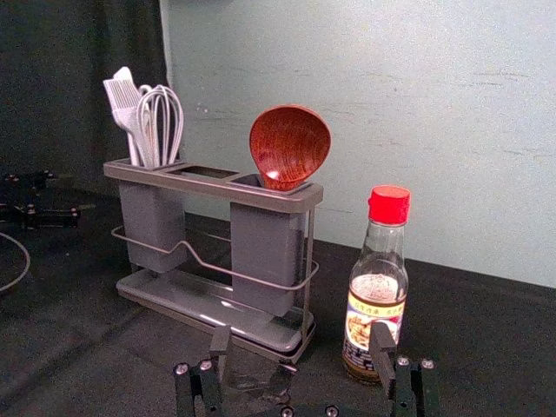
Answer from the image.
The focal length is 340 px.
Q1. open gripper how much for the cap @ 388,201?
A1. Just about 2.6 cm.

